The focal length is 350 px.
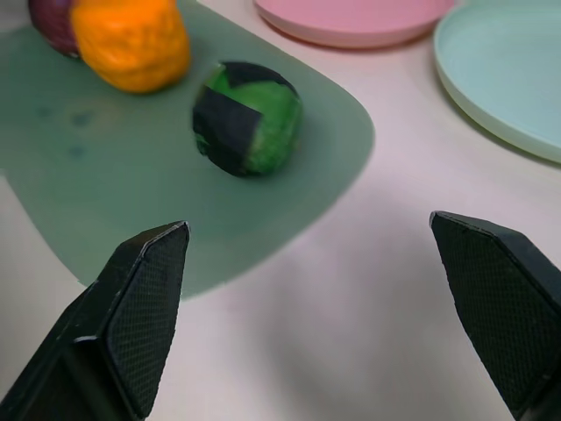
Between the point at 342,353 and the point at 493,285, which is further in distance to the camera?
the point at 342,353

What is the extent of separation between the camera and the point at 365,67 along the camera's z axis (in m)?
0.269

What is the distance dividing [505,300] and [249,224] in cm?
13.2

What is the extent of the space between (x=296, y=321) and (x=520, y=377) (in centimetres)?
10.0

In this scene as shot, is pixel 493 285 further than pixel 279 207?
No

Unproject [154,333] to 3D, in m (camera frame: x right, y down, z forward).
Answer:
(-0.026, 0.026, 0.073)

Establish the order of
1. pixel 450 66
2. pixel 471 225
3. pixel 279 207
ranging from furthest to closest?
pixel 450 66 > pixel 279 207 > pixel 471 225

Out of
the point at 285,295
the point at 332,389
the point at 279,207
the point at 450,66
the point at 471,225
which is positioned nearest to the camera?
the point at 471,225

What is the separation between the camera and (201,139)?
0.180 meters

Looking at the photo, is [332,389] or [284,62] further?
[284,62]

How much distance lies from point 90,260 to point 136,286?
0.128m

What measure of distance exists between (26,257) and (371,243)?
0.580 ft

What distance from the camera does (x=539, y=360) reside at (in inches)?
2.39

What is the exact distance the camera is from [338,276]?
0.169 m

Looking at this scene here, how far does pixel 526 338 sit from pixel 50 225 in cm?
21.0

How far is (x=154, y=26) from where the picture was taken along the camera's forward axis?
213 millimetres

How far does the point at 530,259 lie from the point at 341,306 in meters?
0.101

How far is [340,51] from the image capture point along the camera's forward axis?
284 mm

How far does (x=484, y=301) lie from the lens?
0.076 metres

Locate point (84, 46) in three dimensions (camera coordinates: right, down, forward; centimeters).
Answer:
(-12.0, -10.2, 21.6)

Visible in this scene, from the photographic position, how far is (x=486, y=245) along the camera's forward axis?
0.247 feet

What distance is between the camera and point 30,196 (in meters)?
0.199

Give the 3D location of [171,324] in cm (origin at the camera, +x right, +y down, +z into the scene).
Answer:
(-2.5, 2.8, 8.4)
